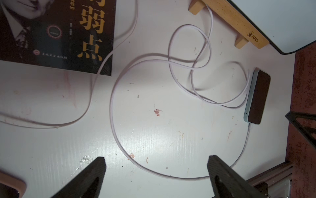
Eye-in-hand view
How close are the fingertips to the phone at pixel (258,98), distance-wise? No need to be exact. Approximately 39 centimeters
